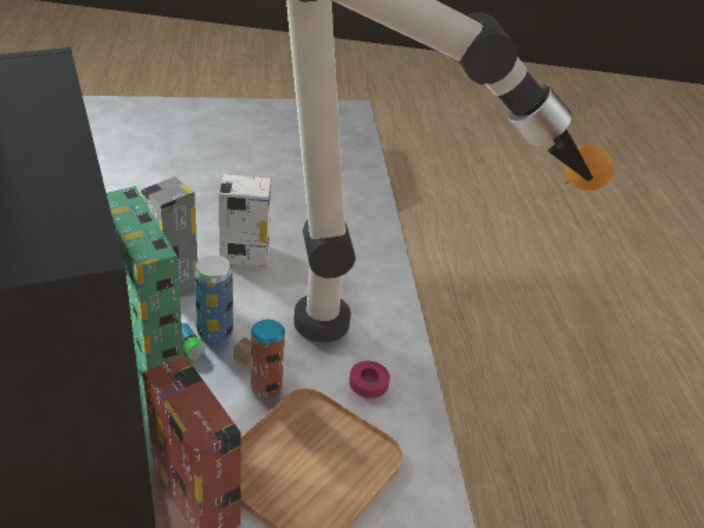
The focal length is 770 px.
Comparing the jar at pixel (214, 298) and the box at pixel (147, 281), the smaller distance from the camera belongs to the box.
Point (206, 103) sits 2.0 m from the camera.
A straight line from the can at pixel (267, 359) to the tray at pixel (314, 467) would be 0.2 m long.
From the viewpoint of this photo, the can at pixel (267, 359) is 1.2 m away.
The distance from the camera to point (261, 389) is 1.2 m.
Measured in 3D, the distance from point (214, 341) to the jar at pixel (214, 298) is 0.1 m.
